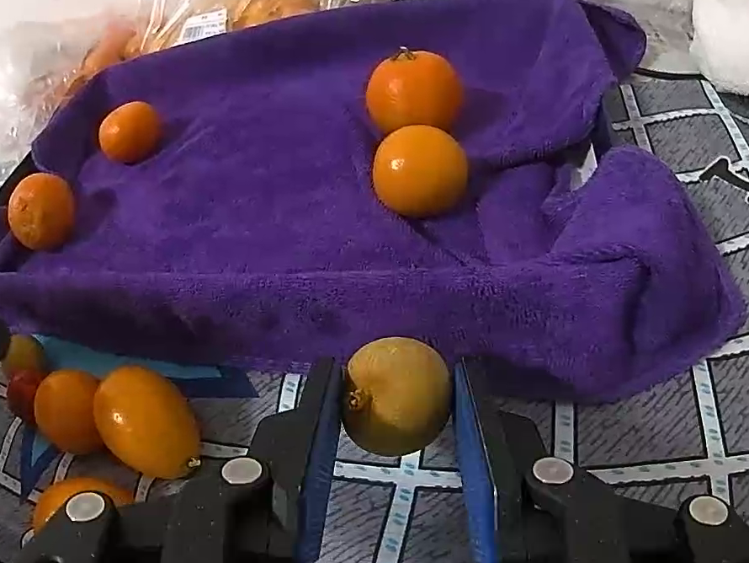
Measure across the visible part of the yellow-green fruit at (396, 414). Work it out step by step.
Actual size ≈ 2.6 cm
Edges: (393, 457), (402, 338)
Size in pixels = √((402 - 393)² + (457 - 338)²) = 119 px
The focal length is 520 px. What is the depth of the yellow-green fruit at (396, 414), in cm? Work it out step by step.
Distance from the camera = focal length × actual size / size in pixels = 520 × 2.6 / 119 = 11.4 cm
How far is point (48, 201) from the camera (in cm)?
22.6
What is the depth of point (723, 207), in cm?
16.7
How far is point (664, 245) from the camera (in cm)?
12.0
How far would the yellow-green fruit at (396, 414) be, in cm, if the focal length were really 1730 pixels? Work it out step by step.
Distance from the camera = focal length × actual size / size in pixels = 1730 × 2.6 / 119 = 37.8 cm
